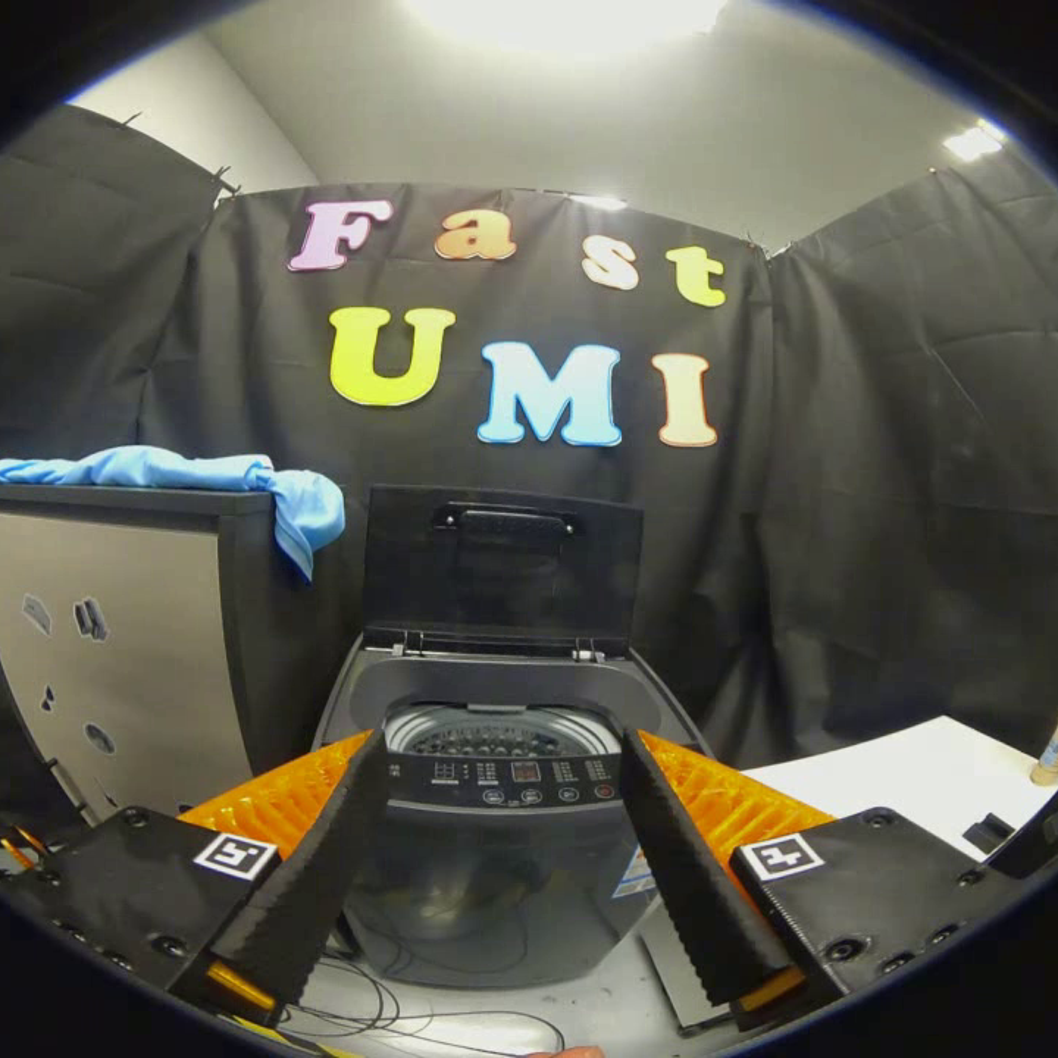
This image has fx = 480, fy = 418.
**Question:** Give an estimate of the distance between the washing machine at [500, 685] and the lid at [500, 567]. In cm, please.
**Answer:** ~17.2 centimeters

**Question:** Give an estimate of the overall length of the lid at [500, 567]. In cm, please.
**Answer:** Estimated 35.6 centimeters.

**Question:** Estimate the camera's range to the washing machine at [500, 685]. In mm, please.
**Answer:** 589 millimeters from the camera.

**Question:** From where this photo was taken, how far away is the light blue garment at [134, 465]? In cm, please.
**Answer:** I'd estimate 31.5 centimeters.

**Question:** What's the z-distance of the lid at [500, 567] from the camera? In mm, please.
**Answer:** Estimated at 604 millimeters.

